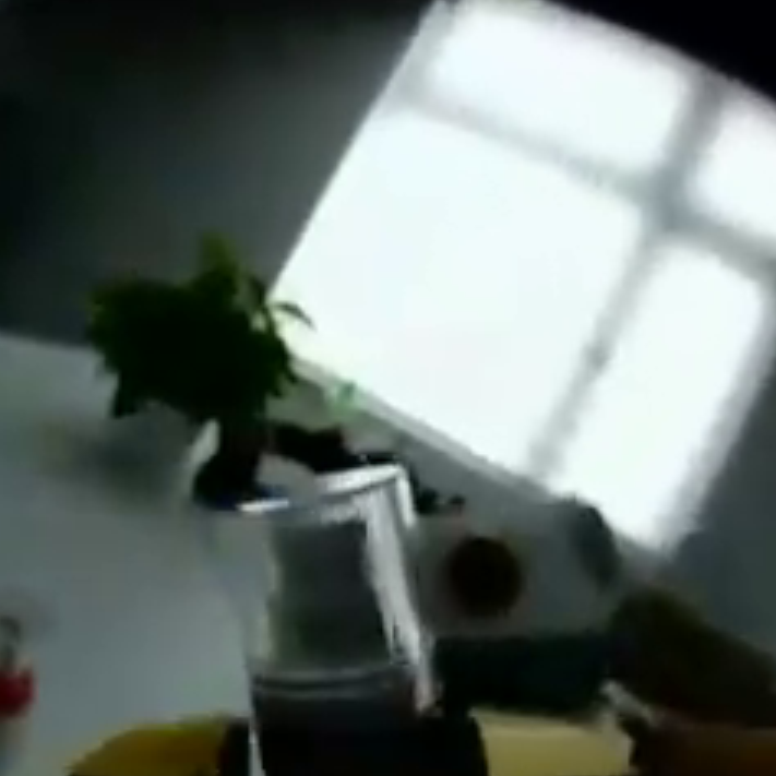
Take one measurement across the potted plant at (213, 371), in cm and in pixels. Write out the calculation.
Real span: about 34.3 cm
Endpoints: (118, 279), (267, 422)
Span in pixels = sqrt((267 - 118)^2 + (422 - 279)^2) = 207 px
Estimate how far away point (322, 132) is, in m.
2.489
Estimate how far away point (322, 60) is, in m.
2.485
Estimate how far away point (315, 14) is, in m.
2.487
